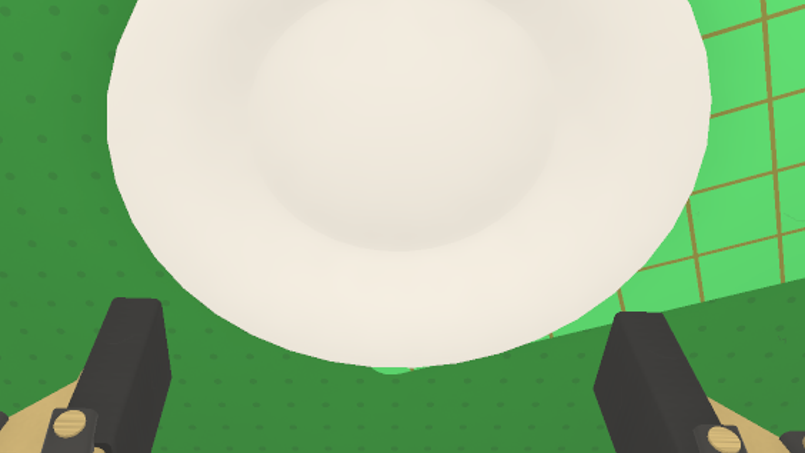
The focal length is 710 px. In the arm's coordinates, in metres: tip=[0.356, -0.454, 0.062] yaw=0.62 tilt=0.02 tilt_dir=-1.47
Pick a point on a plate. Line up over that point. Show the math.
Plate: pixel (408, 109)
Going straight down, the gripper lands at: (377, 121)
Gap right in the image ≈ 0.009 m
Gap up in the image ≈ 0.004 m
Image right, in the arm's axes = (cos(yaw), sin(yaw)) = (cos(0.62), sin(0.62)) = (0.814, 0.581)
Image up, in the arm's axes = (-sin(yaw), cos(yaw)) = (-0.581, 0.814)
Move = gap right × image right + gap up × image up = 0.009 × (0.814, 0.581) + 0.004 × (-0.581, 0.814) = (0.005, 0.008) m
Target = tip + move = (0.356, -0.454) + (0.005, 0.008) = (0.361, -0.446) m
Distance to move = √(0.005² + 0.008²) = 0.009 m
Already lined up (within 0.02 m)? 0.009 < 0.02, so yes
